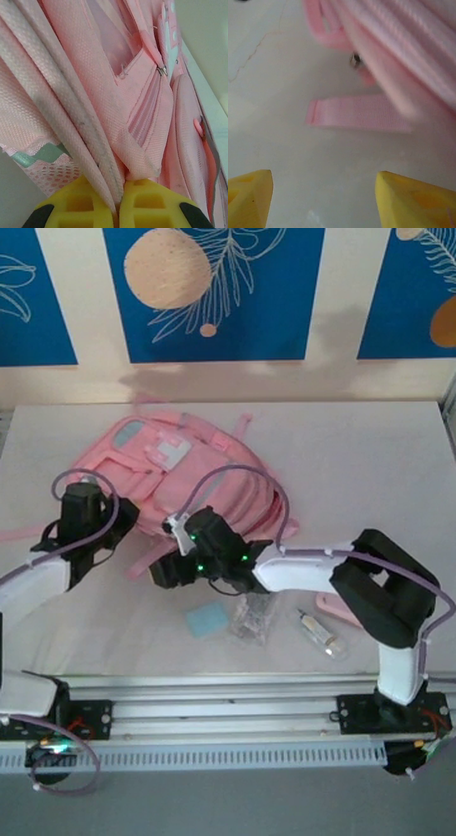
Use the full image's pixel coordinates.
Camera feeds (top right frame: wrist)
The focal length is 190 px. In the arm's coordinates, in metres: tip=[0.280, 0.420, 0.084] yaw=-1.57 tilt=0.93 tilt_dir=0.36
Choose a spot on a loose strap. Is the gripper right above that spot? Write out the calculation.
Loose strap: pixel (361, 114)
Going straight down, the gripper lands at: (359, 183)
Gap right in the image ≈ 0.006 m
Gap up in the image ≈ 0.057 m
Image right, in the arm's axes = (cos(yaw), sin(yaw)) = (cos(-1.57), sin(-1.57)) = (0.001, -1.000)
Image up, in the arm's axes = (-sin(yaw), cos(yaw)) = (1.000, 0.001)
Move = gap right × image right + gap up × image up = 0.006 × (0.001, -1.000) + 0.057 × (1.000, 0.001) = (0.057, -0.006) m
Goal = tip + move = (0.280, 0.420) + (0.057, -0.006) = (0.337, 0.414) m
Distance to move = √(0.057² + (-0.006)²) = 0.057 m
Lined up (within 0.02 m)? 0.057 ≥ 0.02, so no
